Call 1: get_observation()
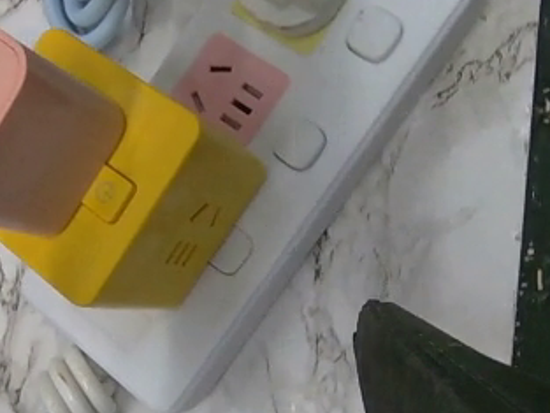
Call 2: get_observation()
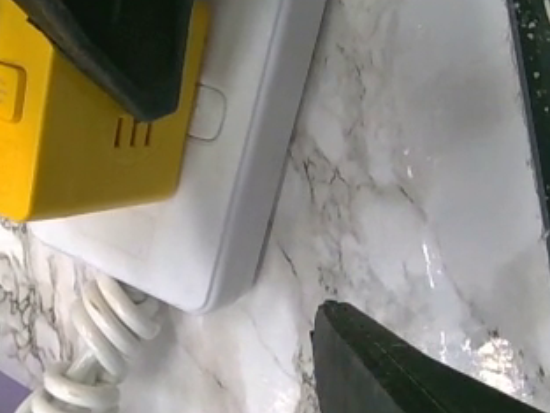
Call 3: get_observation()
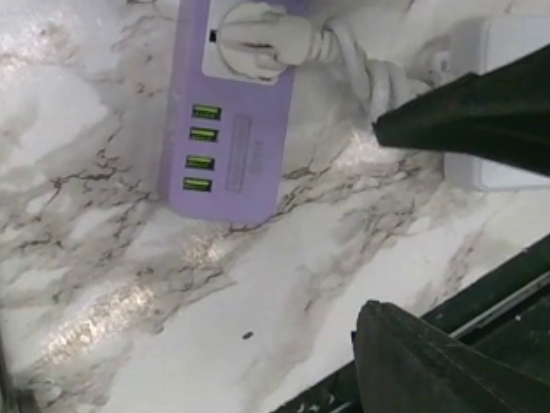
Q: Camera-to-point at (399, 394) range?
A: around 12.2 cm
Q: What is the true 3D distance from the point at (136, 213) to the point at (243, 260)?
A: around 5.8 cm
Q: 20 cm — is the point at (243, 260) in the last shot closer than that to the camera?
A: no
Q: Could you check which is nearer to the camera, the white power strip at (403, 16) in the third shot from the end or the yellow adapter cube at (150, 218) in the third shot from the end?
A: the yellow adapter cube
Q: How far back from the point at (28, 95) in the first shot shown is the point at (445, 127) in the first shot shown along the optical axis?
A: around 11.1 cm
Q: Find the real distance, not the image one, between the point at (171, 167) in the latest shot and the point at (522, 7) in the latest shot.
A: around 19.8 cm
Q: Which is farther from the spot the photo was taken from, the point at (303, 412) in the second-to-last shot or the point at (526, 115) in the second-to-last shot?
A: the point at (303, 412) in the second-to-last shot
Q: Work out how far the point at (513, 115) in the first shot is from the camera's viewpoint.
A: around 24.5 cm
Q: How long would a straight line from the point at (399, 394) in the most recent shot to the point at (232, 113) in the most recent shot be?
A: around 19.5 cm
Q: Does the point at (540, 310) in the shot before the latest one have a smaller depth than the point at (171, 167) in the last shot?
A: yes
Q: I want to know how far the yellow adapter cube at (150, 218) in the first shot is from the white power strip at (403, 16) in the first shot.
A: around 10.9 cm
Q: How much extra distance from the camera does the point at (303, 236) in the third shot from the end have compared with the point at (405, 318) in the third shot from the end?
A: around 9.5 cm
